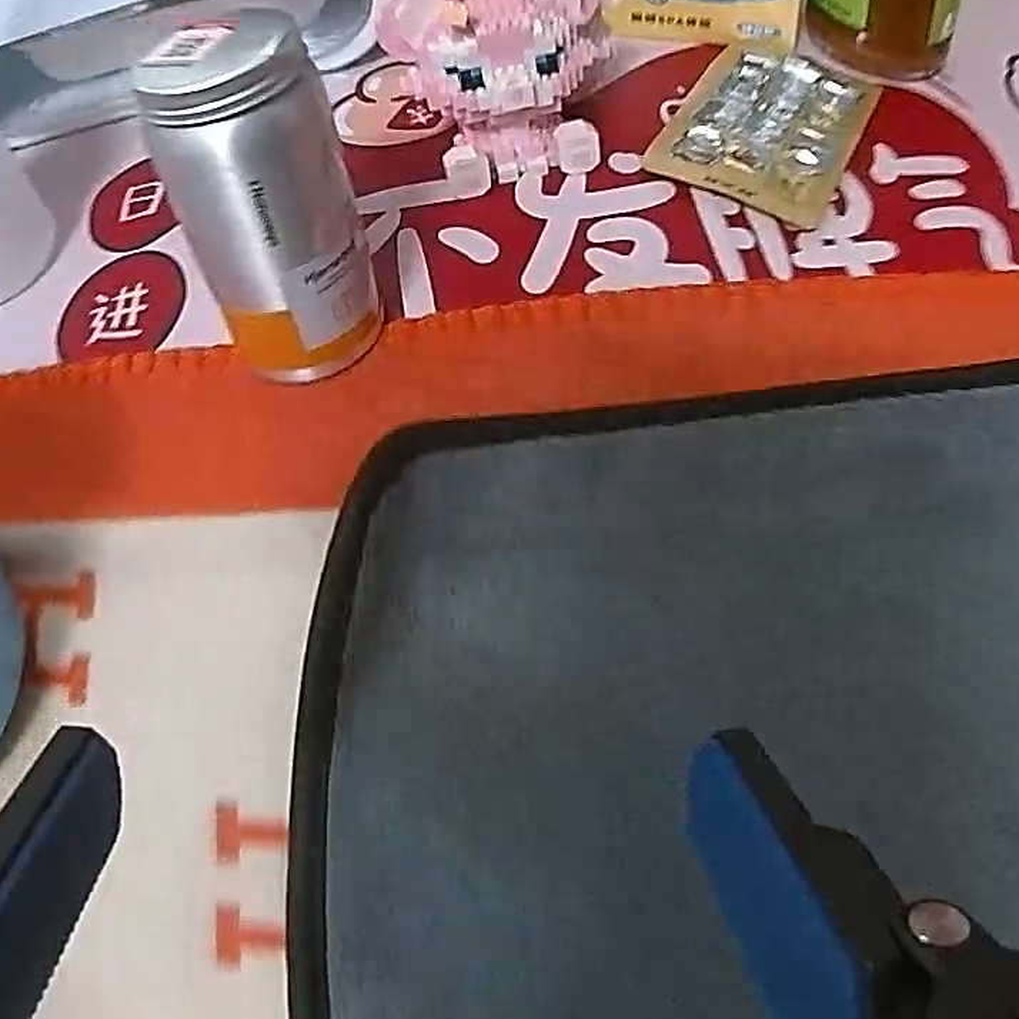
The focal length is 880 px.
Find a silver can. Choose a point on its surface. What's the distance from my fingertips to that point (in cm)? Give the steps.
Where the fingertips would meet: at (392, 740), depth ≈ 13.1 cm
Silver can: at (264, 193), depth ≈ 22.8 cm
Ahead = object depth - fingertip depth = 22.8 - 13.1 = 9.7 cm
Right of the fingertips ≈ -3.5 cm
Down from the fingertips ≈ -12.2 cm
Straight-line distance = sqrt(ahead^2 + right^2 + down^2) = sqrt(9.7^2 + (-3.5)^2 + (-12.2)^2) = 16.0 cm
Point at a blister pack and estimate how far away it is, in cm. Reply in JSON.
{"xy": [772, 132], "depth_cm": 30.6}
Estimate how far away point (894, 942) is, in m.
0.065
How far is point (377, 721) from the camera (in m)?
0.215
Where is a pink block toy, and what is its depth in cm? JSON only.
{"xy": [501, 36], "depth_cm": 27.1}
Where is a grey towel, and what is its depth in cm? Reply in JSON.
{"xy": [801, 674], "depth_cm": 20.2}
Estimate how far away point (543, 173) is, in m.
0.322
